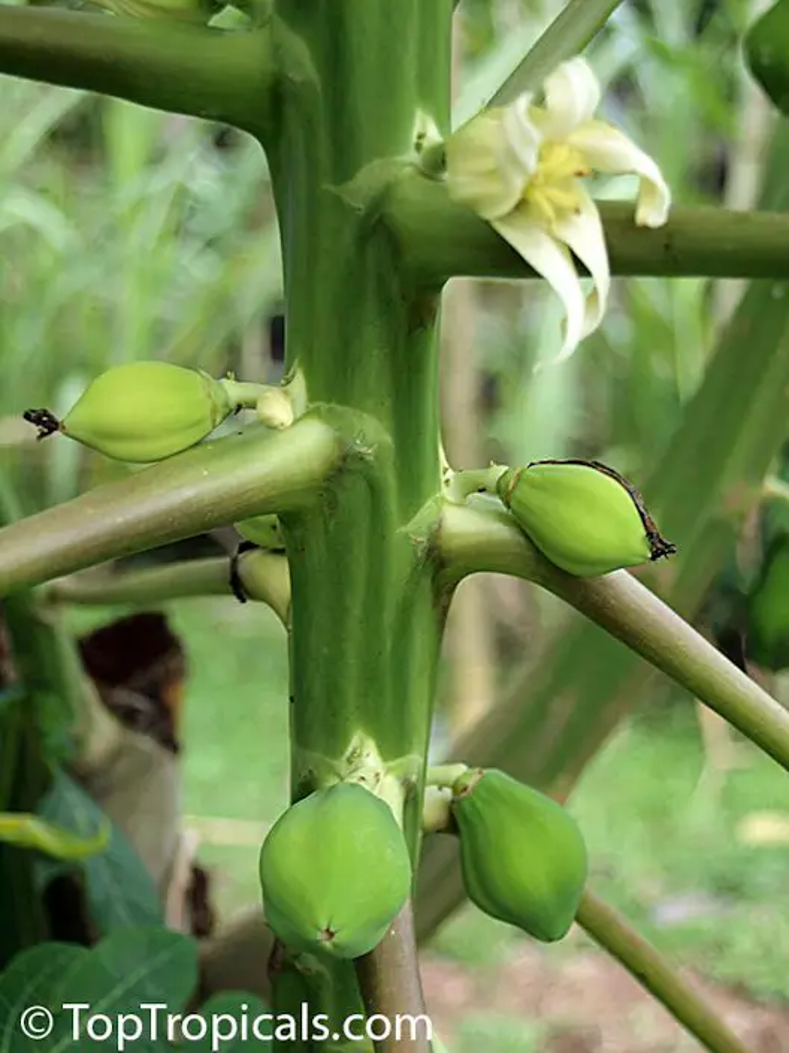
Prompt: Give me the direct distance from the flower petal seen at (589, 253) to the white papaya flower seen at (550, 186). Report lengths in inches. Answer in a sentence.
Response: From the flower petal seen at (589, 253) to the white papaya flower seen at (550, 186) it is 0.8 inches.

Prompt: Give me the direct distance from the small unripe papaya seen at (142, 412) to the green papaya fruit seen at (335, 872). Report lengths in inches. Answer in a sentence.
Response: From the small unripe papaya seen at (142, 412) to the green papaya fruit seen at (335, 872) it is 5.2 inches.

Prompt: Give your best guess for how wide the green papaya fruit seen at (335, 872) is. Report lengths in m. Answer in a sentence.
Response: The width of the green papaya fruit seen at (335, 872) is 0.041 meters.

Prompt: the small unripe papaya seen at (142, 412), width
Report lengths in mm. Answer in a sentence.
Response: In reality, the small unripe papaya seen at (142, 412) is 27 millimeters wide.

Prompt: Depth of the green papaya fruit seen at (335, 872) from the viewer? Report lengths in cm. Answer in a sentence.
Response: The green papaya fruit seen at (335, 872) has a depth from the camera of 53.8 centimeters.

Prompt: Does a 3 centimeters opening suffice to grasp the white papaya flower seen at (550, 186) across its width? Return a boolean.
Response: false

